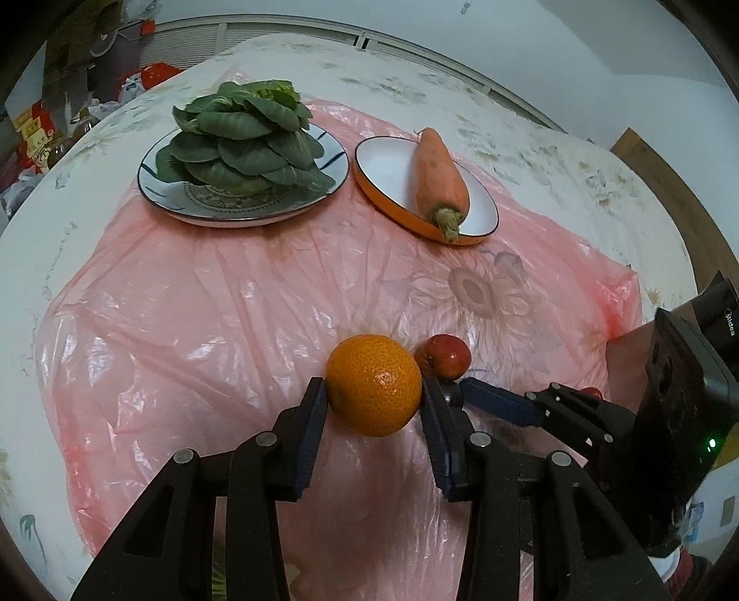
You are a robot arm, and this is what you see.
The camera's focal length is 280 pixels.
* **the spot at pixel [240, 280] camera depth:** 16 cm
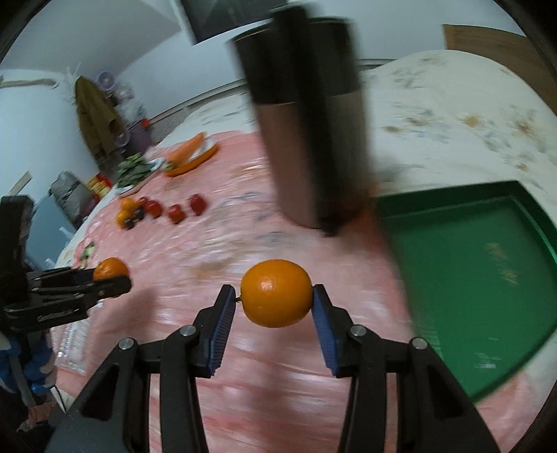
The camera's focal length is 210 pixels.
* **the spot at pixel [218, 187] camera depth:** 37 cm
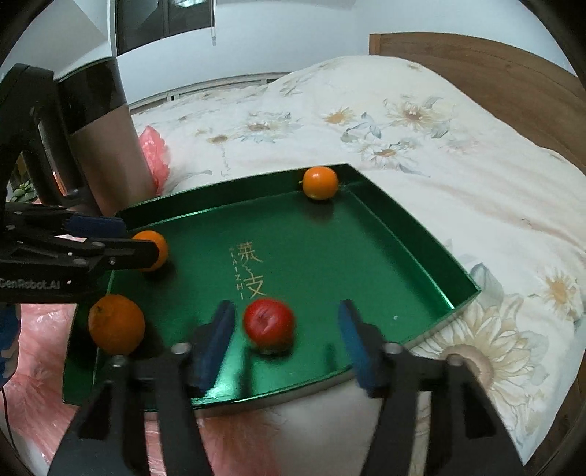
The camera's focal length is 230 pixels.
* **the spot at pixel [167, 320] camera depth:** 15 cm
